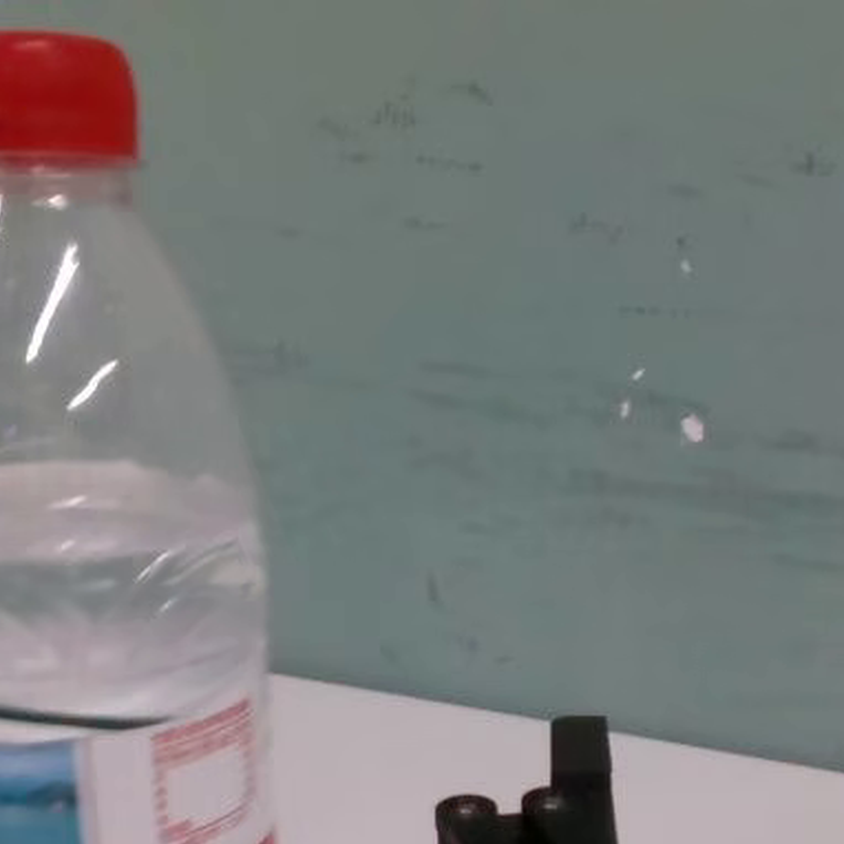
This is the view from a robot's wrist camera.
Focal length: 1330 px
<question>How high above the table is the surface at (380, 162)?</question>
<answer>Its height is 213 millimeters.</answer>
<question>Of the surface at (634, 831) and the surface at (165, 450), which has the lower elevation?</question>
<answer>The surface at (634, 831) is lower.</answer>
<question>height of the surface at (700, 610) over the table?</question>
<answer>Its height is 54 millimeters.</answer>
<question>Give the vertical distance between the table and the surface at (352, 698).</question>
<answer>Its height is 0 millimeters.</answer>
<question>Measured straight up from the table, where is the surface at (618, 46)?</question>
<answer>Its height is 253 millimeters.</answer>
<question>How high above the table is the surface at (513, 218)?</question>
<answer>It's 195 millimeters up.</answer>
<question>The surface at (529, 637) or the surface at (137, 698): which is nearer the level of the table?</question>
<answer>It's the surface at (529, 637).</answer>
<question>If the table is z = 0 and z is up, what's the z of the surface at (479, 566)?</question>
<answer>Its height is 60 millimeters.</answer>
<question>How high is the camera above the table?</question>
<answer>It's 209 millimeters up.</answer>
